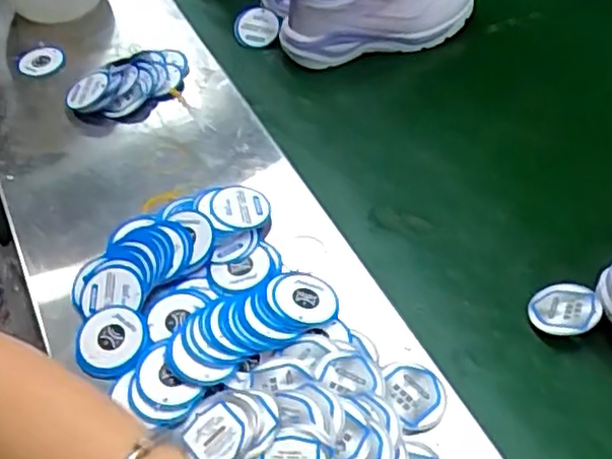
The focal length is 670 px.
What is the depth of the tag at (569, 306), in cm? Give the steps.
Edge pixels: (526, 309), (602, 309)
True size ≈ 5.7 cm
Size in the image = 602 − 526 = 76 px
Distance from the camera = focal length × true size / size in the image = 670 × 5.7 / 76 = 50.2 cm
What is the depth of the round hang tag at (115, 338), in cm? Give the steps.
Edge pixels: (75, 342), (147, 342)
True size ≈ 5.1 cm
Size in the image = 147 − 75 = 72 px
Distance from the camera = focal length × true size / size in the image = 670 × 5.1 / 72 = 47.5 cm
